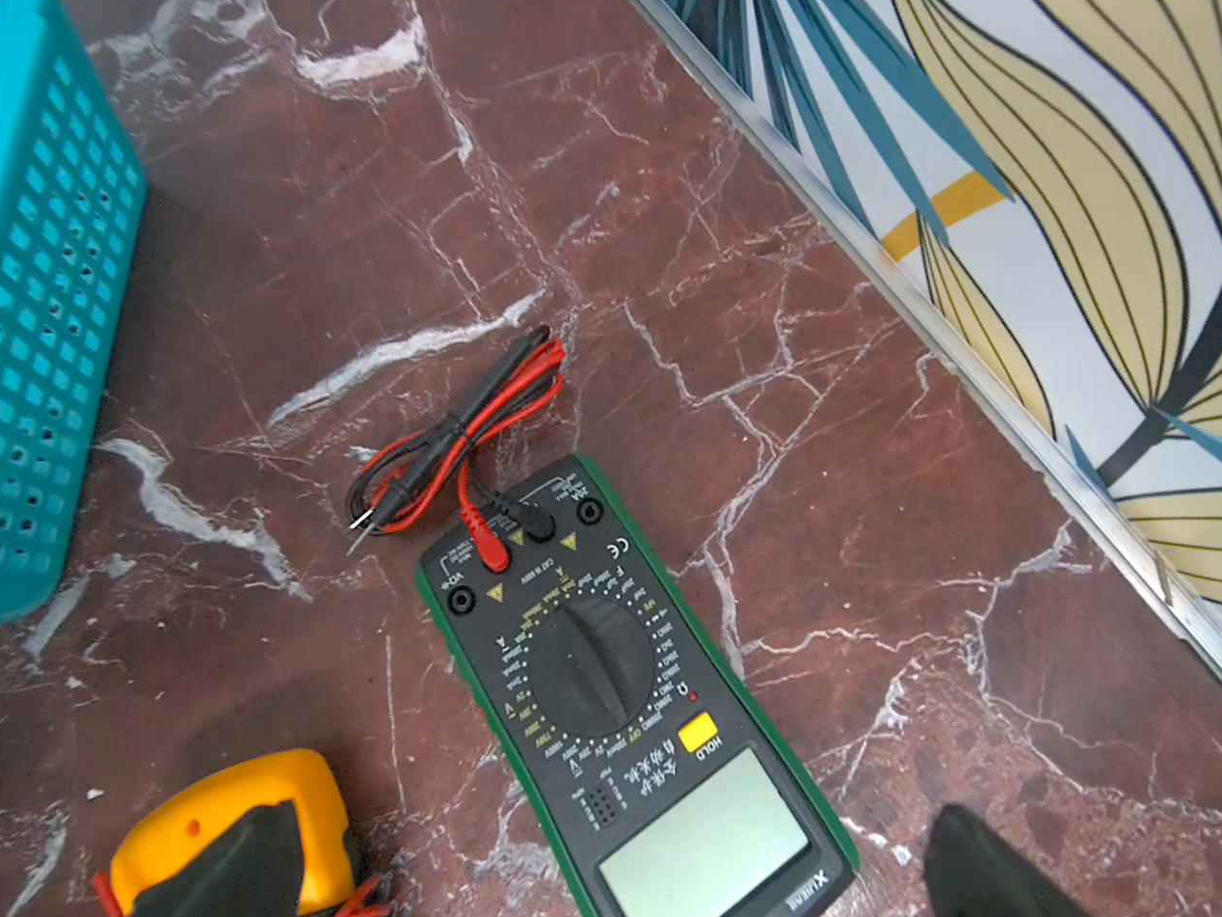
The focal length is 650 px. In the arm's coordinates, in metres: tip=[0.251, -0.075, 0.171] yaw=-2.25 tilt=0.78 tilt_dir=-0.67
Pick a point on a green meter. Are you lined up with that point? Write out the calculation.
Green meter: pixel (705, 854)
Where the gripper would land, going straight down: (609, 755)
Gap right in the image: about 0.033 m
Gap up in the image: about -0.028 m
Image right, in the arm's axes = (cos(yaw), sin(yaw)) = (cos(-2.25), sin(-2.25)) = (-0.628, -0.778)
Image up, in the arm's axes = (-sin(yaw), cos(yaw)) = (0.778, -0.628)
Move = gap right * image right + gap up * image up = 0.033 * (-0.628, -0.778) + (-0.028) * (0.778, -0.628) = (-0.043, -0.008) m
Target = tip + move = (0.251, -0.075) + (-0.043, -0.008) = (0.208, -0.083) m
Length of the move = sqrt((-0.043)^2 + (-0.008)^2) = 0.044 m
Lined up (within 0.02 m)? 0.044 >= 0.02, so no
